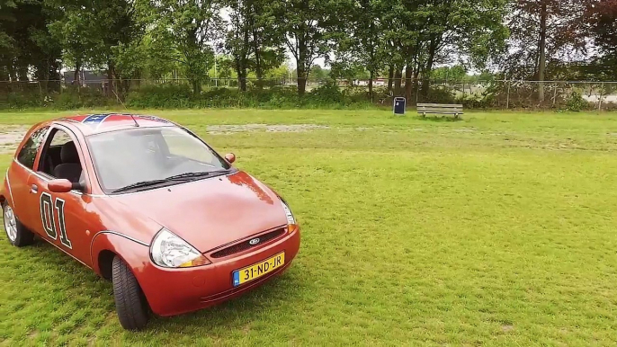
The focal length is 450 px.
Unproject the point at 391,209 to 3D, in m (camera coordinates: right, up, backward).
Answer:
(1.17, -0.51, -6.29)

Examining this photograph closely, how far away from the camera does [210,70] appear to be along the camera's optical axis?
2700 centimetres

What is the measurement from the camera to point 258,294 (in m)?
3.89

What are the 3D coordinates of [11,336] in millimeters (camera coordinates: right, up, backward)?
(-2198, -1207, -3301)

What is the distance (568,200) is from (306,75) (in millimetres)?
21171

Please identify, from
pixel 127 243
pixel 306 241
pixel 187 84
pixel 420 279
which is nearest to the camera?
pixel 127 243

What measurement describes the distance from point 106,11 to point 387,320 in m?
28.6

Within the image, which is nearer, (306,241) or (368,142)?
(306,241)

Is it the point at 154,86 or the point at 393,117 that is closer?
the point at 393,117

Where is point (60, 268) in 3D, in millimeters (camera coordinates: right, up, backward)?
(-2457, -941, -4426)

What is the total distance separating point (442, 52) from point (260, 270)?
2423 centimetres

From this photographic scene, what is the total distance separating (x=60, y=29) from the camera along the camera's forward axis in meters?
26.3

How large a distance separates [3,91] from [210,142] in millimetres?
22756

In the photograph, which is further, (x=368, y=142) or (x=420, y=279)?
(x=368, y=142)

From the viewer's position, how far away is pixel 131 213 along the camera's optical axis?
11.0ft

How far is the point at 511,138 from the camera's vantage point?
1277 cm

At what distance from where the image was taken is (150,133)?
4449 millimetres

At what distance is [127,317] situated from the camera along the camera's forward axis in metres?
3.26

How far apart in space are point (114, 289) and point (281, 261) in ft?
4.12

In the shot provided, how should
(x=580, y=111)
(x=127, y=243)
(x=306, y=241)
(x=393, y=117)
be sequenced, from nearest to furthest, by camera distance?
(x=127, y=243) < (x=306, y=241) < (x=393, y=117) < (x=580, y=111)

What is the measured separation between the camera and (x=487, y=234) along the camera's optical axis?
5316 millimetres

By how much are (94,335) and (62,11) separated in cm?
3058

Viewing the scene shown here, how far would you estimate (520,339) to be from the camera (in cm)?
325
